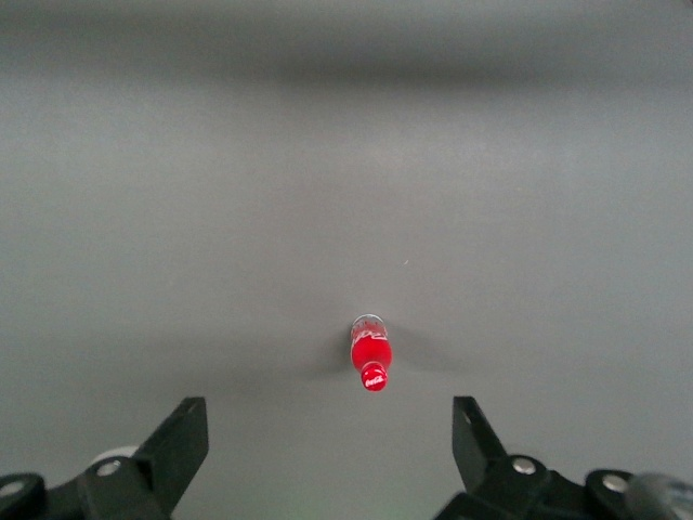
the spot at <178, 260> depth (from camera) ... 623 millimetres
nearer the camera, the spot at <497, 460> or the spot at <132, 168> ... the spot at <497, 460>
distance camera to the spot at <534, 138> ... 597 millimetres
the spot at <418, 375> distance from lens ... 651 millimetres
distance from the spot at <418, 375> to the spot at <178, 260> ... 394 millimetres
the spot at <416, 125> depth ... 596 millimetres
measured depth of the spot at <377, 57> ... 583 millimetres
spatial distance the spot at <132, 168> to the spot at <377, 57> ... 371 millimetres
